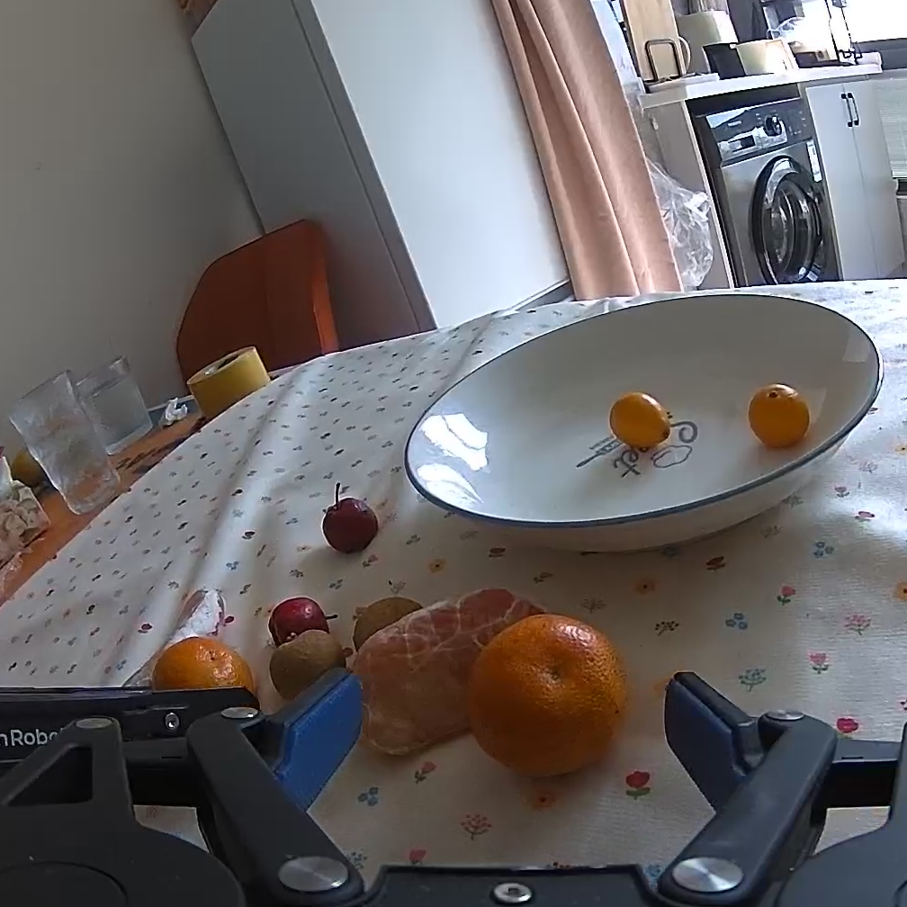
Question: Is the gripper opening of 0.09 metres wide enough to fit around the small orange fruit seen at (549,682)? (Y/N)
Answer: Y

Question: right or left: where does the small orange fruit seen at (549,682) have to go to get to the yellow tape roll seen at (239,373)?
Answer: left

Question: What depth direction, closer to the camera or farther from it, takes the yellow tape roll seen at (239,373) to the white bowl seen at (519,451)?
Answer: closer

Question: Getting the yellow tape roll seen at (239,373) to the white bowl seen at (519,451) means moving it which way on screen, right or left?
Answer: right

Question: On screen, must the yellow tape roll seen at (239,373) move down or up to reach the small orange fruit seen at (549,682)?
Answer: down

Question: If the robot picked up the white bowl seen at (519,451) and carried it to the small orange fruit seen at (549,682), would that object end up farther from the camera or closer to it than where it started?
Answer: closer

Question: From the small orange fruit seen at (549,682), which vertical direction in the image leads to the white bowl seen at (519,451)? Say up or down.
Answer: up

